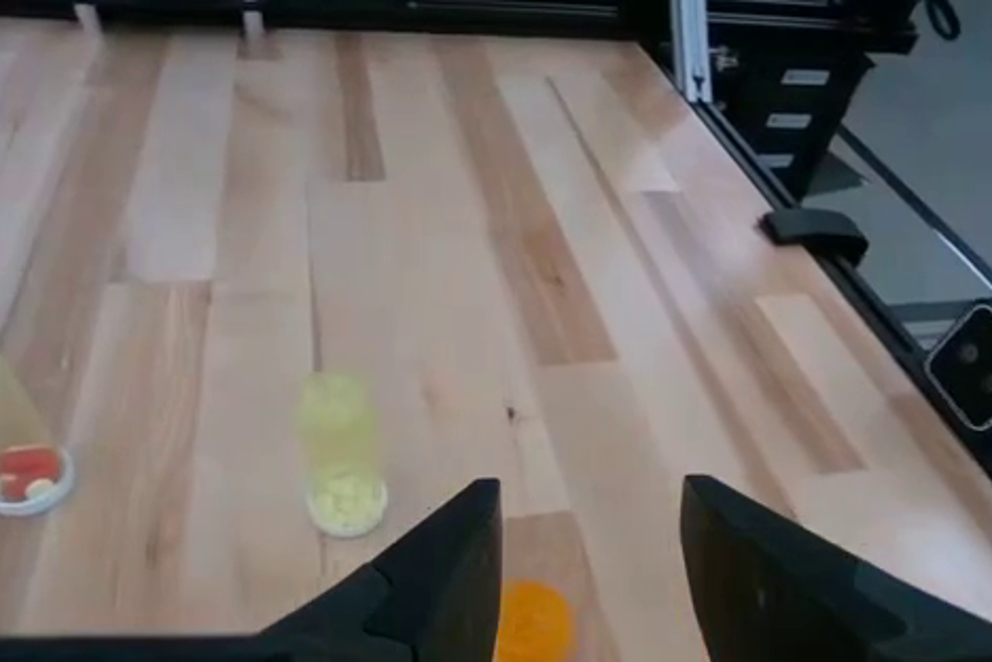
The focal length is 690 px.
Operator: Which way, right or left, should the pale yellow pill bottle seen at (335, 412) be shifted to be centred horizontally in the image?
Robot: Right.
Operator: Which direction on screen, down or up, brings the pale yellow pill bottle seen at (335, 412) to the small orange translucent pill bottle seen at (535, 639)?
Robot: Down.
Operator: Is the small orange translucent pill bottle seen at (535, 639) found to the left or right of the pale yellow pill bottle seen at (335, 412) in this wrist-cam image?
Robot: Right.
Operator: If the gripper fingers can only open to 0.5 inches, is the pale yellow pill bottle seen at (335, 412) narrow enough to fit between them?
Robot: No.
